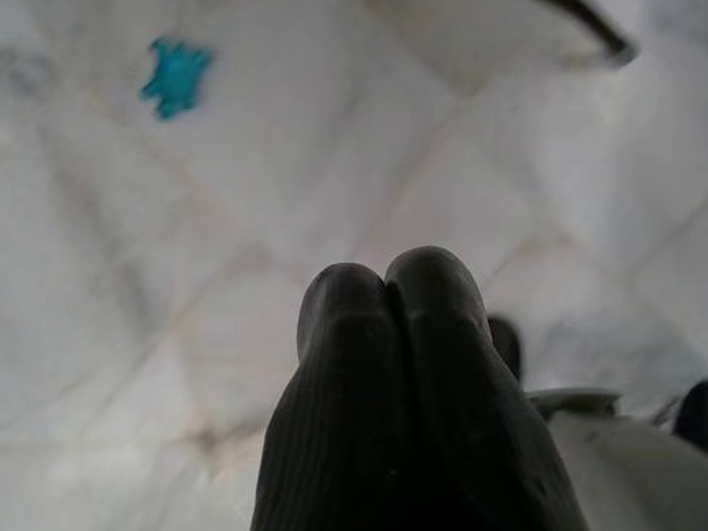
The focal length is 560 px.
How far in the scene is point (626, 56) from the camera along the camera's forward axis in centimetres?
63.1

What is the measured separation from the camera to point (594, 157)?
25.06 inches

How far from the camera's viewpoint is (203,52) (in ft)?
2.129

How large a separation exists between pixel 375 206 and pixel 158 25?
343 millimetres

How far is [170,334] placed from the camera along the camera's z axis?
661 millimetres

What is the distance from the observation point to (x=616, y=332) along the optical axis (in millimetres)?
634

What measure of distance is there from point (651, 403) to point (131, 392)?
2.016 feet

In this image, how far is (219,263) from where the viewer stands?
2.150 ft

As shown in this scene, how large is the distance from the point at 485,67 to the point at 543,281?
0.857ft

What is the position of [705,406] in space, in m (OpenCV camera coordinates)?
(0.400, 0.160, 0.626)

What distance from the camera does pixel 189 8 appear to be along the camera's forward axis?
2.149 feet

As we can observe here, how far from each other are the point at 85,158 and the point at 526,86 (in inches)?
21.15

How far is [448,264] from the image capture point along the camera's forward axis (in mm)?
90

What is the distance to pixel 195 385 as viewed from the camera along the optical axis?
0.662 metres

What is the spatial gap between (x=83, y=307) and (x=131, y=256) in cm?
8.7

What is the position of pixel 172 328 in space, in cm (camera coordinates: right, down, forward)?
(-21.9, 7.7, 66.1)

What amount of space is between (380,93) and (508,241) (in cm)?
22.9

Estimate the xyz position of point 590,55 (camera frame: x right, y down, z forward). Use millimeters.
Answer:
(277, -247, 641)
